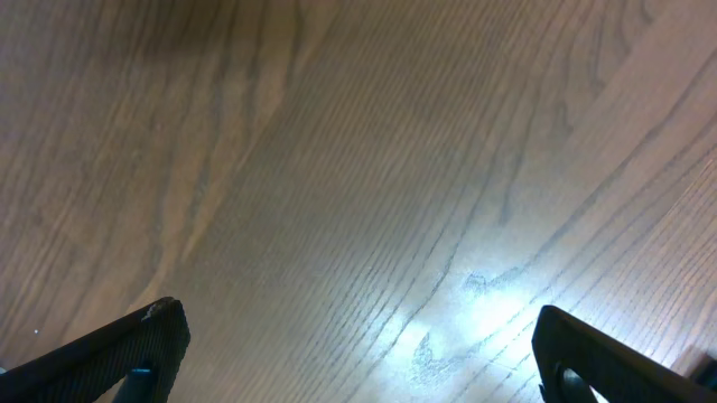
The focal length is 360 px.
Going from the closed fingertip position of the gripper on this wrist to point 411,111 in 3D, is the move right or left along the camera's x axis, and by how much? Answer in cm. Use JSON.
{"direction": "right", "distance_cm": 3.8}

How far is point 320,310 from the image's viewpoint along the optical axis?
26.5cm

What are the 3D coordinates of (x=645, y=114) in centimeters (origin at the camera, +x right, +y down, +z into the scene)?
(20.1, -5.9, 24.9)

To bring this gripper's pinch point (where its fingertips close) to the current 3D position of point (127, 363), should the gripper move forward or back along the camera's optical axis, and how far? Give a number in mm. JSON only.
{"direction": "back", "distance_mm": 22}

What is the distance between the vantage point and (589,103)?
24.7 centimetres

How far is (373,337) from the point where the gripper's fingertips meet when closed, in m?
0.19

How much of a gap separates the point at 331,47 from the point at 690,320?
0.34 m

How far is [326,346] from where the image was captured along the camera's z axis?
0.27m

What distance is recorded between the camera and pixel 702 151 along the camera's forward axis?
0.834 ft

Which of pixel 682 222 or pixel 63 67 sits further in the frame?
pixel 682 222

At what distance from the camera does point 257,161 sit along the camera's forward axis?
247 millimetres

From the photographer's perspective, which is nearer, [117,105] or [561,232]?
[117,105]

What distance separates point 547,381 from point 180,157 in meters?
0.24

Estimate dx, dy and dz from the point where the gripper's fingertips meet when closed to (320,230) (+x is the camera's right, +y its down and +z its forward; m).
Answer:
(-0.024, -0.014, 0.160)

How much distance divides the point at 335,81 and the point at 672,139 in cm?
23.8

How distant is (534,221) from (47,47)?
34.7cm

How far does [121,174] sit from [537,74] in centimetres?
28.9

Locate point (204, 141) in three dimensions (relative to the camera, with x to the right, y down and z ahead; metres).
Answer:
(-0.101, -0.039, 0.244)

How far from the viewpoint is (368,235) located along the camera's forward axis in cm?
25.7

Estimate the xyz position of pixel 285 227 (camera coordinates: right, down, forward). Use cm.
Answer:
(-4.9, 1.9, 25.4)

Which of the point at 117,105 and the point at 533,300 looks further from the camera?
the point at 533,300

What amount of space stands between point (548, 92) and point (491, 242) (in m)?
0.11

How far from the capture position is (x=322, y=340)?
0.880 ft

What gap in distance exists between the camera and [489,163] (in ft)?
0.82

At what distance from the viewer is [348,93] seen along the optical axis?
24.1 cm
